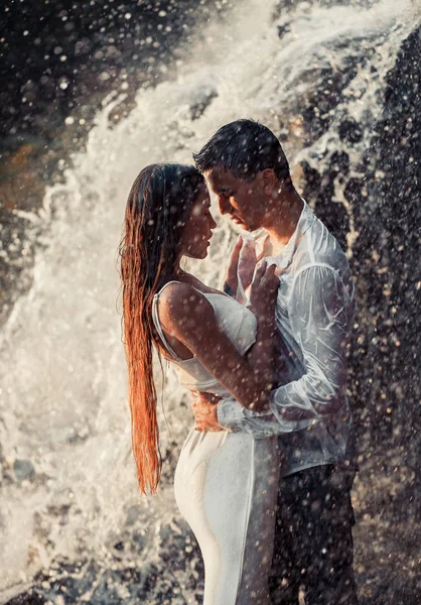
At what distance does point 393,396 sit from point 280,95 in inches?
73.3

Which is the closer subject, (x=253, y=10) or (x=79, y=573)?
(x=79, y=573)

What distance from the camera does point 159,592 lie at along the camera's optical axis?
4.41 m

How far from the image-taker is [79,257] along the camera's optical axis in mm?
5285

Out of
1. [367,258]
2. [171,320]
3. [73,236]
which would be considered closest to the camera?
[171,320]

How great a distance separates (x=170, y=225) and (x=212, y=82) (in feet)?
12.2

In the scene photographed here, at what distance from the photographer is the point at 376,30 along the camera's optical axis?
439 centimetres

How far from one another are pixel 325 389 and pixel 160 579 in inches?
99.1

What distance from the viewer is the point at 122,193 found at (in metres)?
5.18

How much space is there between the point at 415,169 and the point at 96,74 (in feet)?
14.9

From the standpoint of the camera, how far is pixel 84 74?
7.88 meters

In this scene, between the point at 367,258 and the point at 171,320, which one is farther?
the point at 367,258

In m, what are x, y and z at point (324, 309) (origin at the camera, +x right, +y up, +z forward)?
(0.35, -0.02, 2.38)

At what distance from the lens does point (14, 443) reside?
5.36 m

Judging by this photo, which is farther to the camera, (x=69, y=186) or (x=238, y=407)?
(x=69, y=186)

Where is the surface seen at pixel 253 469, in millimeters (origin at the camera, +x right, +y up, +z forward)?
(133, -519, 2393)

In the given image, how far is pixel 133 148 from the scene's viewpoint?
17.1 ft

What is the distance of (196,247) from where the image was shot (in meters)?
2.42

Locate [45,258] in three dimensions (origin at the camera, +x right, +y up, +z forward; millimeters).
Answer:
(-1156, 307, 5398)

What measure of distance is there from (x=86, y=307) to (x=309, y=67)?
7.14 ft

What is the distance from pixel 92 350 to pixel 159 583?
156 cm

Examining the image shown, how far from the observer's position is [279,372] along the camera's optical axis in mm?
2553

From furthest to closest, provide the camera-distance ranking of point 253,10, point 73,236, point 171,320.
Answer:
point 253,10
point 73,236
point 171,320
